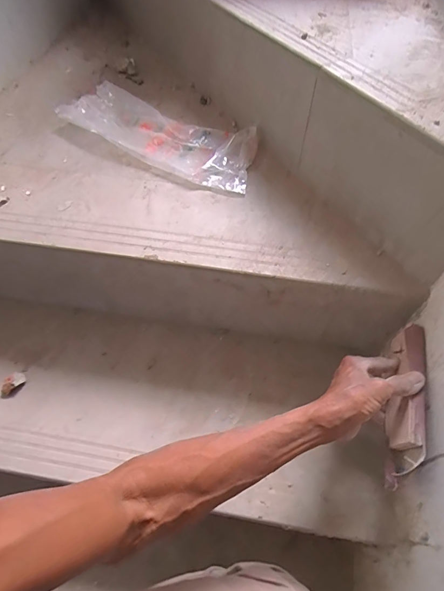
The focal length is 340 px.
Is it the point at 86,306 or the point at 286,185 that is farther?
the point at 86,306

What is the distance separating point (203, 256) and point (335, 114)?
0.854ft

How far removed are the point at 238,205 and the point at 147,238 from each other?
0.498 feet

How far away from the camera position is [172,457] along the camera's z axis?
0.34m

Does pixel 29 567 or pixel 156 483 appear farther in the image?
pixel 156 483

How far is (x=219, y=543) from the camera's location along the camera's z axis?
23.39 inches

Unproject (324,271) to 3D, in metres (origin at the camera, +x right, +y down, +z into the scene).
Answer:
(0.141, -0.033, 0.474)

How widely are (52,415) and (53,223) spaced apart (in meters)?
0.30

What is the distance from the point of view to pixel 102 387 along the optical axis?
0.57m

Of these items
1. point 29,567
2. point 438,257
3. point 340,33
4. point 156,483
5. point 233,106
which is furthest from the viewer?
point 233,106

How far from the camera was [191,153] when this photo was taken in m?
0.61

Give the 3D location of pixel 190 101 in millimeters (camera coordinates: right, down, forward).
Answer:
(-65, -404, 716)

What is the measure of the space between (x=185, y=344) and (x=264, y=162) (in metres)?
0.34

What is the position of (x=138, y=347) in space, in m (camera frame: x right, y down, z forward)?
(-0.145, 0.090, 0.595)

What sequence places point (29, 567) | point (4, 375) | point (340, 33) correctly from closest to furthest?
point (29, 567)
point (340, 33)
point (4, 375)

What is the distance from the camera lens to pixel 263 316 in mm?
573

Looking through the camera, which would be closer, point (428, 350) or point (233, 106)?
point (428, 350)

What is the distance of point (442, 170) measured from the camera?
0.37m

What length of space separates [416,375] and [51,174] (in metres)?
0.62

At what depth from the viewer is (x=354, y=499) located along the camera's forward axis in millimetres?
475

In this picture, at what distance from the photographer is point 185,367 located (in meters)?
0.58

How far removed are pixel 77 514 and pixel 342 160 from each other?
1.659 ft

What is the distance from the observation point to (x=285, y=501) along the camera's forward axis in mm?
474
